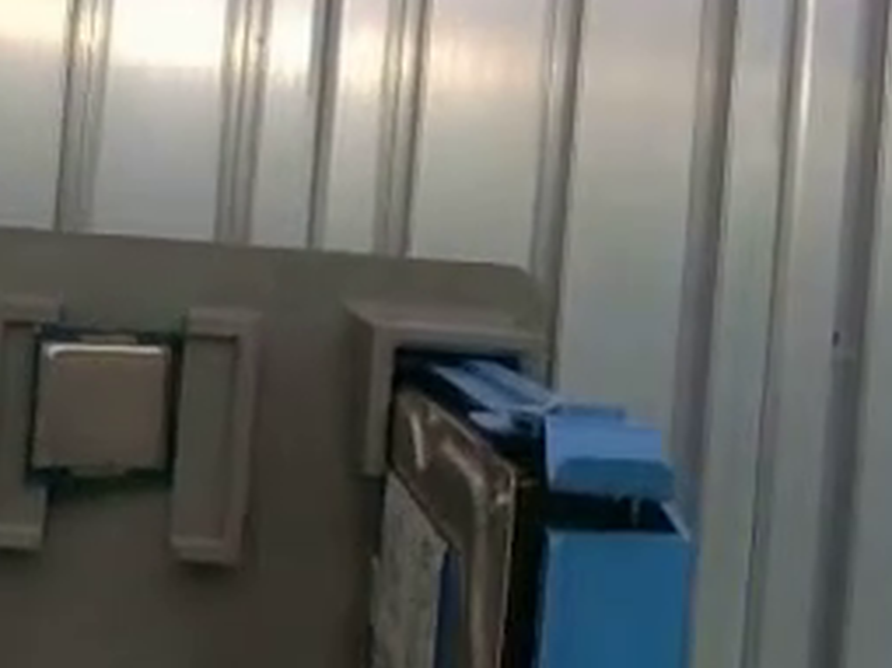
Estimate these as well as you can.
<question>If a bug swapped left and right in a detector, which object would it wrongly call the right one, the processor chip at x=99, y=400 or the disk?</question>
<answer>the processor chip</answer>
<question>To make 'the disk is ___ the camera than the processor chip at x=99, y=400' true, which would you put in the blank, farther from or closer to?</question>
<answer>closer to</answer>
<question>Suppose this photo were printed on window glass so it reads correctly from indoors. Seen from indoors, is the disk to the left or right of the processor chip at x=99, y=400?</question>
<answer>right</answer>
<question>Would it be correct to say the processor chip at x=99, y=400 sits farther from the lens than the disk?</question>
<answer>yes</answer>
